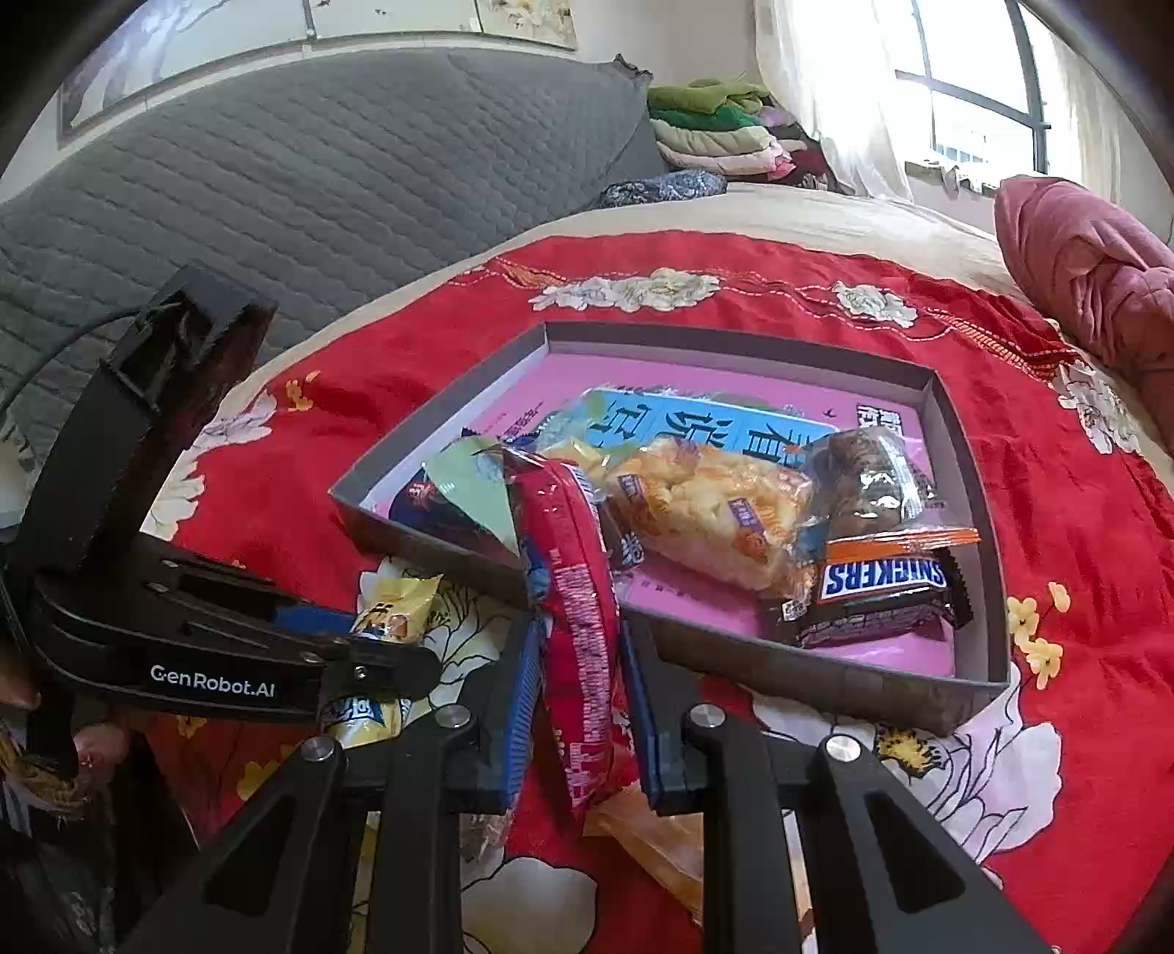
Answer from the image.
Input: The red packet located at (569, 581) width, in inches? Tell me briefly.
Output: The real width of the red packet located at (569, 581) is roughly 0.7 inches.
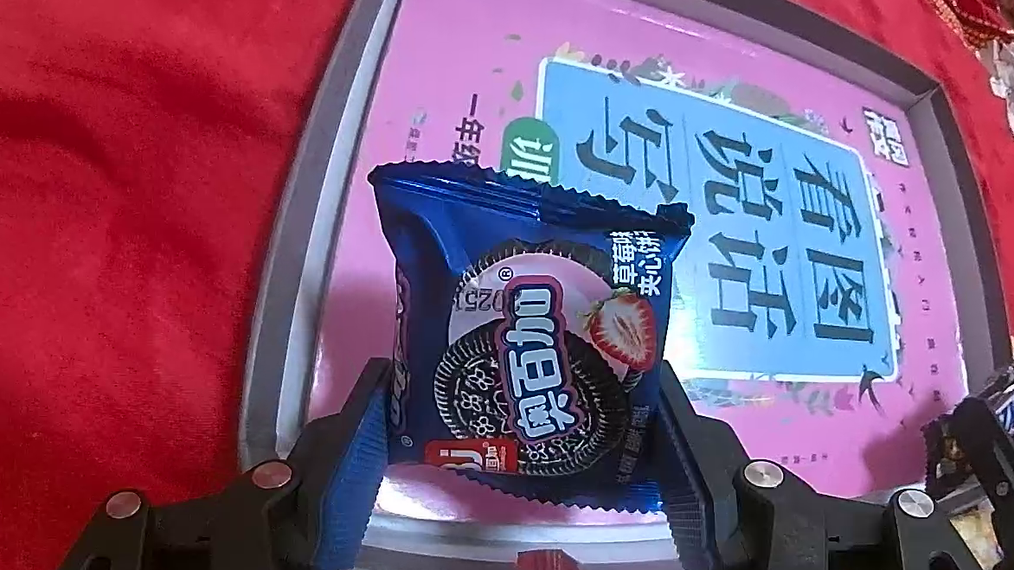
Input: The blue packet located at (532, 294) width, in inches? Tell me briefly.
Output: The real width of the blue packet located at (532, 294) is roughly 2.0 inches.
